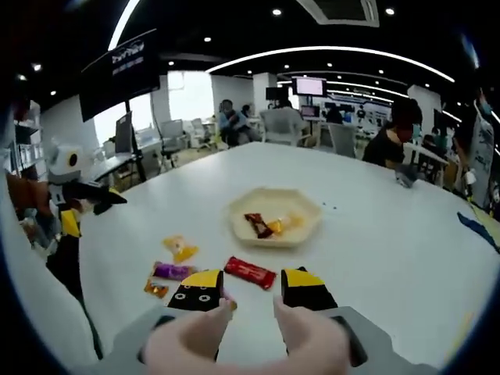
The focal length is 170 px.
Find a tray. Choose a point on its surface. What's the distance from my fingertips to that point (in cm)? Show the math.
Where the fingertips would meet: at (266, 261), depth ≈ 12.8 cm
Tray: at (312, 226), depth ≈ 31.2 cm
Ahead = object depth - fingertip depth = 31.2 - 12.8 = 18.4 cm
Right of the fingertips ≈ 10.9 cm
Down from the fingertips ≈ 1.2 cm
Straight-line distance = √(ahead² + right² + down²) = √(18.4² + 10.9² + 1.2²) = 21.4 cm
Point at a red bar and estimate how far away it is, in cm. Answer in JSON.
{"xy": [250, 272], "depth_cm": 24.5}
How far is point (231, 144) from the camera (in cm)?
266.9
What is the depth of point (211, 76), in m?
4.628
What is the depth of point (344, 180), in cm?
55.4
